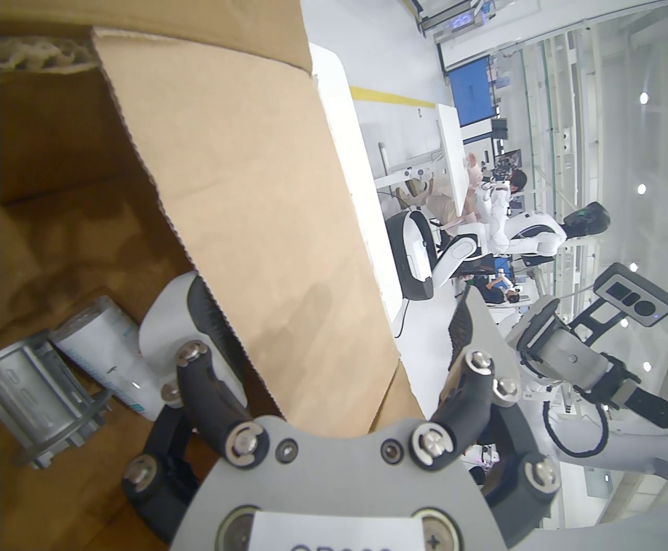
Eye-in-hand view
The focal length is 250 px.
Query: In this image, is the point at (379,404) over 29 cm away from the camera?
A. Yes B. No
Result: B
Query: Between the point at (449,10) and the point at (174,510), which is at greater depth?
A. the point at (174,510) B. the point at (449,10)
Result: B
Query: checking depth order, the point at (412,240) or the point at (76,400) nearer the camera?
A. the point at (76,400) B. the point at (412,240)
Result: A
Query: How much distance separates the camera from the point at (227,191)?
A. 9.9 cm B. 14.5 cm C. 21.2 cm
Result: A
Query: Compute the depth of the point at (583,85) in camera coordinates.
A. 710.1 cm B. 409.4 cm
Result: B
